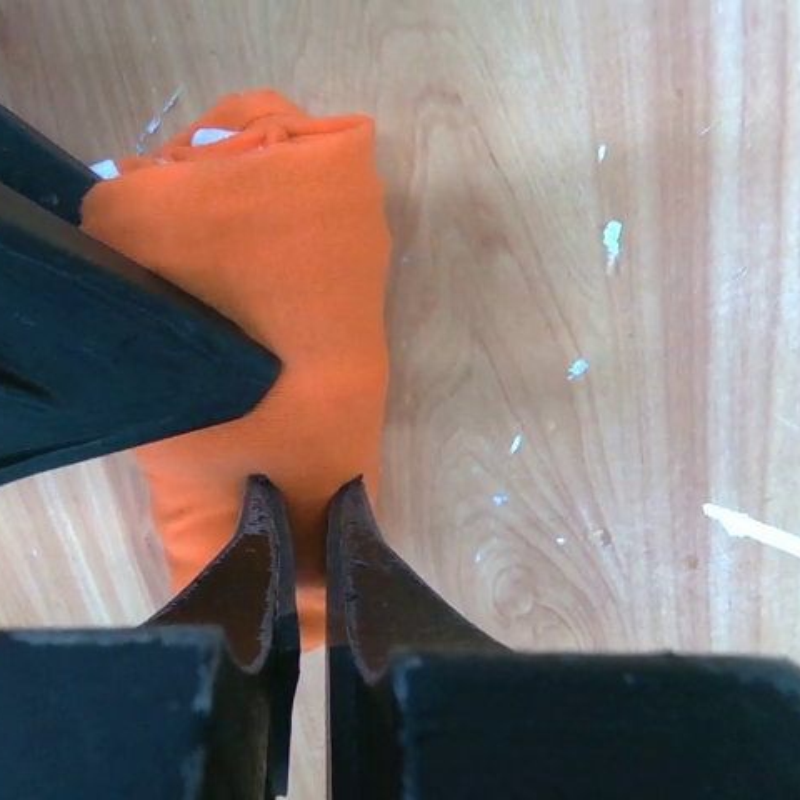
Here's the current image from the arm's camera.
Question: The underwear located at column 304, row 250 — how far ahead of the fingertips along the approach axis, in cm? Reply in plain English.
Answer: The along-axis distance from the fingertips to the underwear located at column 304, row 250 works out to 1.3 centimeters.

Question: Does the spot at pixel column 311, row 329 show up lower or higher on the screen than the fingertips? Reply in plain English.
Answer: In the camera image, the spot at pixel column 311, row 329 appears higher than the fingertips.

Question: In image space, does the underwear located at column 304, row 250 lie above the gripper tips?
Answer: Yep.

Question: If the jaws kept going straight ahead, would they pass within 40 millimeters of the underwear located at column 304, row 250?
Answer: Nope.

